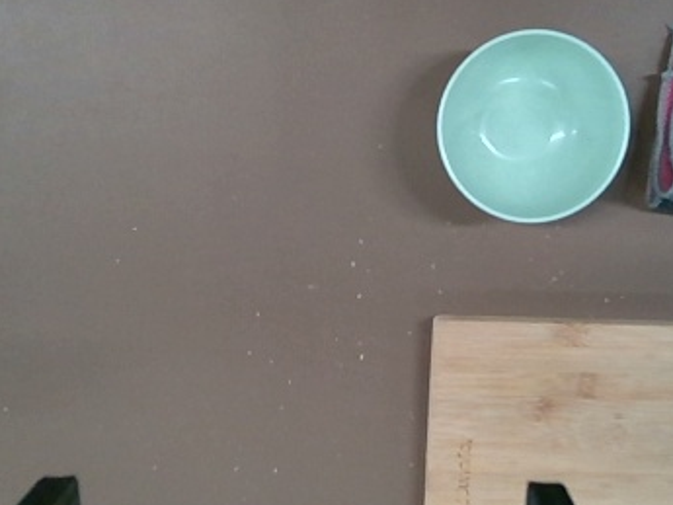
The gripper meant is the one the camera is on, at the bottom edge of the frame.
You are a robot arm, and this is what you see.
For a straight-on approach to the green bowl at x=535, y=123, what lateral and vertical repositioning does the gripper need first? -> Right 132 millimeters, up 87 millimeters.
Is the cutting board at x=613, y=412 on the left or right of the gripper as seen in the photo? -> Right.
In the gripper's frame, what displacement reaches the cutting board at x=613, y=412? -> Right 194 millimeters, down 115 millimeters, forward 358 millimeters.
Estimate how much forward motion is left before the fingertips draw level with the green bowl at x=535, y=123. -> 355 millimeters.
